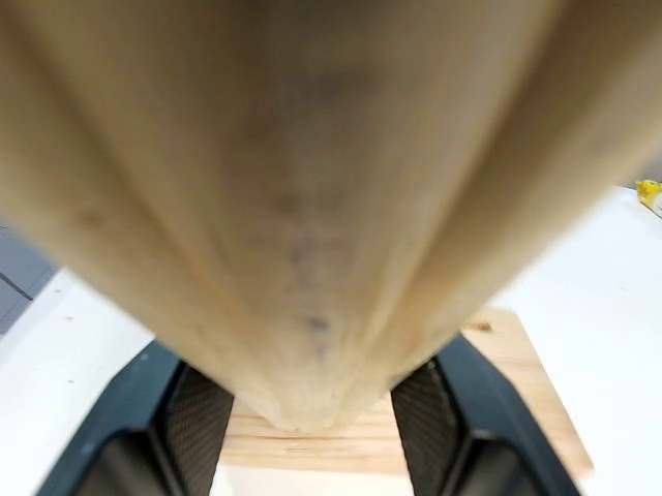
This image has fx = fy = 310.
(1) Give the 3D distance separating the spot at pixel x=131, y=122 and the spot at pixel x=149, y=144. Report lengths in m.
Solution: 0.003
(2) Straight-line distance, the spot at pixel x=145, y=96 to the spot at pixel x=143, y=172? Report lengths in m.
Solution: 0.009
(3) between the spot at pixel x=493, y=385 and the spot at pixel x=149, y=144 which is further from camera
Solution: spot at pixel x=493, y=385
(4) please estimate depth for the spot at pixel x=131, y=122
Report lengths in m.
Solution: 0.038
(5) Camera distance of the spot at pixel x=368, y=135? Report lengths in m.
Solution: 0.038
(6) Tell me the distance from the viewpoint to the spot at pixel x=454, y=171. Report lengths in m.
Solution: 0.042
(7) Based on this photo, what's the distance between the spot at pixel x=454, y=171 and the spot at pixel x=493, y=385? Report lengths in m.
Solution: 0.045
